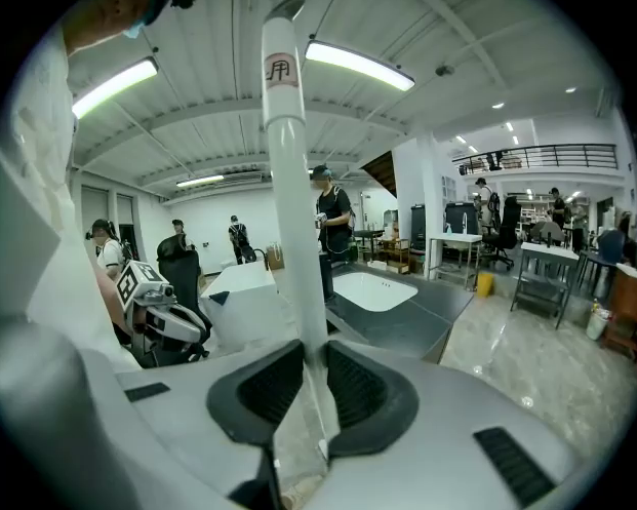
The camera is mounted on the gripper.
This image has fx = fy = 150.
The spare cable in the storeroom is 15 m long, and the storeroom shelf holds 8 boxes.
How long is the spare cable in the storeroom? The spare cable in the storeroom is 15 m long.
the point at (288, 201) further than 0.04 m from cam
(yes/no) Yes
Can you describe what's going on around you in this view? I'm looking through a wide, round-edged lens at a bright, white-walled workshop with several people standing about, some wearing headgear. My two dark, ribbed gripper pads are closed around a white, tube-like object in front. Desks, chairs and other furniture stand on a shiny floor, and there is a railed upper level on the right.
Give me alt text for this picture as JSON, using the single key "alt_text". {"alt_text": "Fisheye view from a gripper holding a white tube-like object in a bright workshop with people, desks and chairs"}
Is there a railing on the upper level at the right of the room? Yes, a dark railing runs along the upper level.
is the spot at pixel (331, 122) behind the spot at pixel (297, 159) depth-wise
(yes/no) Yes
